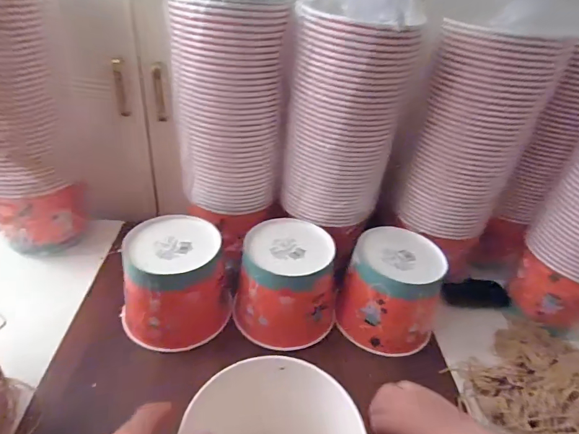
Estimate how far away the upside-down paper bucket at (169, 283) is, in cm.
55.8
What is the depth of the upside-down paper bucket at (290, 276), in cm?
56.9
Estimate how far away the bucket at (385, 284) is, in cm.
58.0
